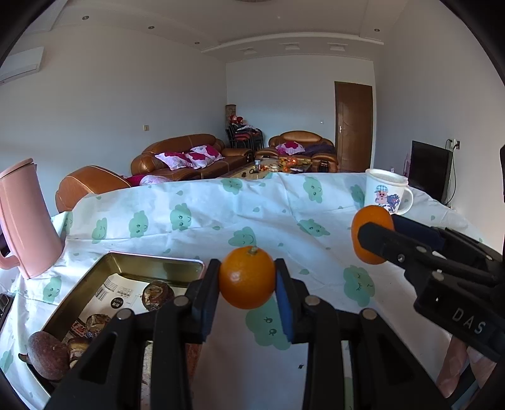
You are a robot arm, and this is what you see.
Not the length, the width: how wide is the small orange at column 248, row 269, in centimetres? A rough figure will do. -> 3cm
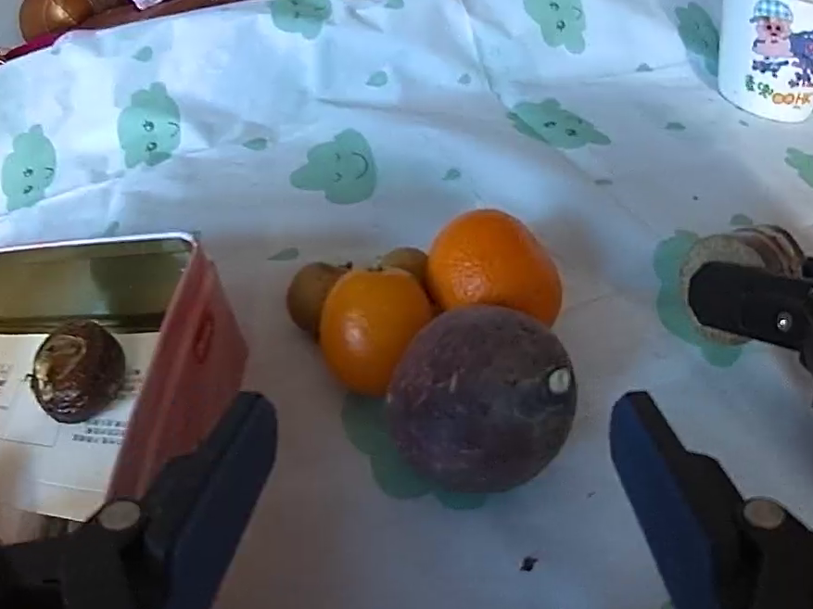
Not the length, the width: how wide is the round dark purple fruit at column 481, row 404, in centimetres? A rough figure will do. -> 5cm
